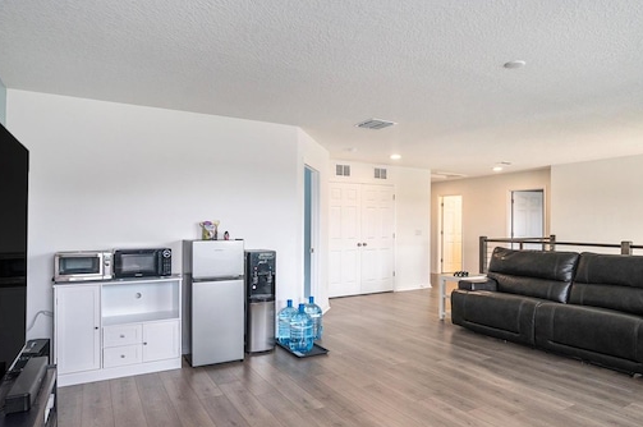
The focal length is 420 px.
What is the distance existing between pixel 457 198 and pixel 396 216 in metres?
3.20

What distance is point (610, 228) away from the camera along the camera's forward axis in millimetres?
7033

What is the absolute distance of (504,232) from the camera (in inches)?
348

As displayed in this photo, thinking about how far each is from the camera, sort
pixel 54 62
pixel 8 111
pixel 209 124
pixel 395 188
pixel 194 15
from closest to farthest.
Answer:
pixel 194 15
pixel 54 62
pixel 8 111
pixel 209 124
pixel 395 188

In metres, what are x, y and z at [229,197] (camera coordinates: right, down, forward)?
(-0.99, -0.17, 4.57)

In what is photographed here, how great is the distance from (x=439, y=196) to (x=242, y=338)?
7606mm

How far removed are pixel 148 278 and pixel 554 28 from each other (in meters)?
3.64

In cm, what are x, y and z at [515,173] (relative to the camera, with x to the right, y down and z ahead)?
(411, -84, 879)

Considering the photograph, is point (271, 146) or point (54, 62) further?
point (271, 146)

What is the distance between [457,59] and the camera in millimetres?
2974

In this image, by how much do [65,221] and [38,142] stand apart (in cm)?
73

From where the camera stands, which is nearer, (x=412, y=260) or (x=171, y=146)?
(x=171, y=146)

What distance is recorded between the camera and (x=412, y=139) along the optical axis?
18.6ft

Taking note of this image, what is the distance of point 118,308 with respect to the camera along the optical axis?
13.0ft

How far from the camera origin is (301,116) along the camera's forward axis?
179 inches

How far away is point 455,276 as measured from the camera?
5521 millimetres

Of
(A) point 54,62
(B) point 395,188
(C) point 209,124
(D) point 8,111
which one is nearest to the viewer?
(A) point 54,62

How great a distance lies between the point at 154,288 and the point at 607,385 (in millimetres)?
4137

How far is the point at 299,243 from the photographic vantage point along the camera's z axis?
506 centimetres

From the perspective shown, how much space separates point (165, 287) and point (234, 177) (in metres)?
1.35

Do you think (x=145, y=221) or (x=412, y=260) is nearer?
(x=145, y=221)

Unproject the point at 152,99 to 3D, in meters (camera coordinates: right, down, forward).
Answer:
(-1.56, -1.05, 3.95)

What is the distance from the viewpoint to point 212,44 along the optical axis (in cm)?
279
